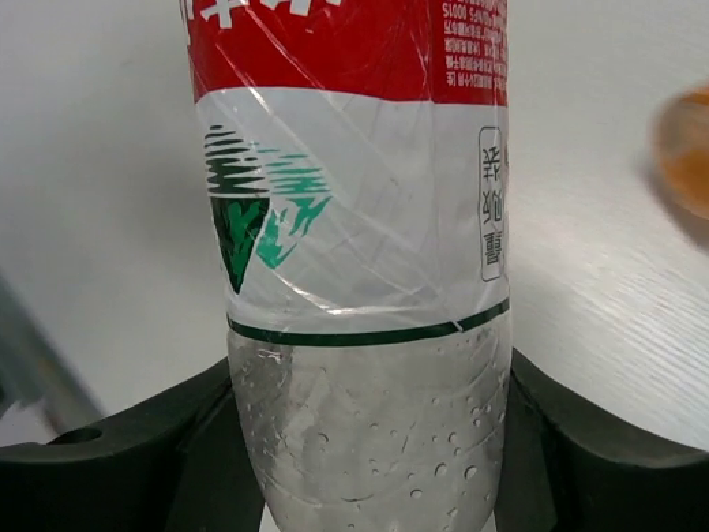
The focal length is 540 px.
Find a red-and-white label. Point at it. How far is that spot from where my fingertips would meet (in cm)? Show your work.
Where the fingertips would meet: pixel (384, 340), depth: about 14.9 cm
Red-and-white label: pixel (376, 21), depth: about 7.8 cm
Forward = object depth - fingertip depth = 7.8 - 14.9 = -7.1 cm
Right of the fingertips: about 0.2 cm
Down from the fingertips: about -5.5 cm
Straight-line distance = sqrt(forward^2 + right^2 + down^2) = sqrt((-7.1)^2 + 0.2^2 + (-5.5)^2) = 9.0 cm
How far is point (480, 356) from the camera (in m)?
0.097
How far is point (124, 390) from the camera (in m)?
0.382
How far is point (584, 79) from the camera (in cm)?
32.8
